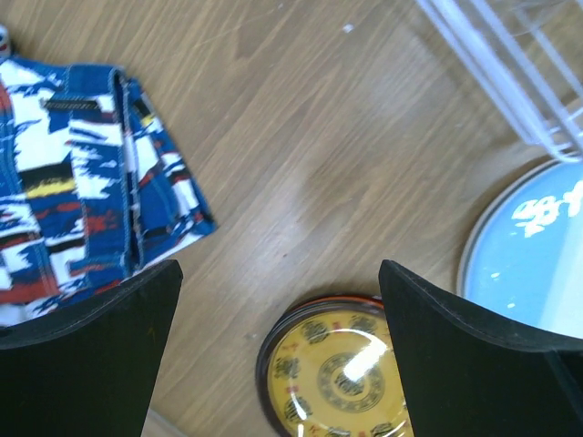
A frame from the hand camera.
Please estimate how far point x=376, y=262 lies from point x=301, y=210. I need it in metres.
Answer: 0.078 metres
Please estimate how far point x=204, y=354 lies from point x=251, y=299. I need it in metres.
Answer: 0.079 metres
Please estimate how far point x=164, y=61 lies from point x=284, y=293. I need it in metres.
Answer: 0.230 metres
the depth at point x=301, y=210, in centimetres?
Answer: 30.7 centimetres
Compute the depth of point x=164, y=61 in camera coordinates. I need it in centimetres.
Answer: 30.8 centimetres
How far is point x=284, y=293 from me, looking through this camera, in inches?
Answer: 12.7 inches
